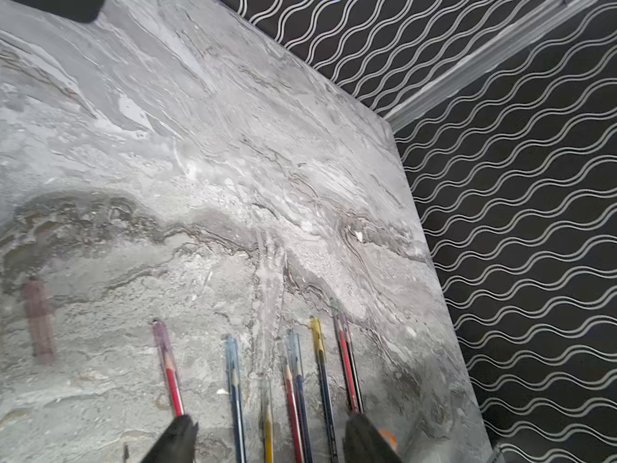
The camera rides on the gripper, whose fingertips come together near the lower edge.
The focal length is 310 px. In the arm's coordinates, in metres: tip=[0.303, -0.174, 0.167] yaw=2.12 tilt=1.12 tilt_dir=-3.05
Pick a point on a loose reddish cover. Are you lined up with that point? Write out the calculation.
Loose reddish cover: at (40, 323)
Spot straight below the gripper: (114, 430)
Gap right in the image ≈ -0.055 m
Gap up in the image ≈ 0.055 m
Image right, in the arm's axes = (cos(yaw), sin(yaw)) = (cos(2.12), sin(2.12)) = (-0.522, 0.853)
Image up, in the arm's axes = (-sin(yaw), cos(yaw)) = (-0.853, -0.522)
Move = gap right × image right + gap up × image up = -0.055 × (-0.522, 0.853) + 0.055 × (-0.853, -0.522) = (-0.018, -0.076) m
Target = tip + move = (0.303, -0.174) + (-0.018, -0.076) = (0.285, -0.250) m
Distance to move = √((-0.018)² + (-0.076)²) = 0.078 m
Lined up (within 0.02 m)? 0.078 ≥ 0.02, so no
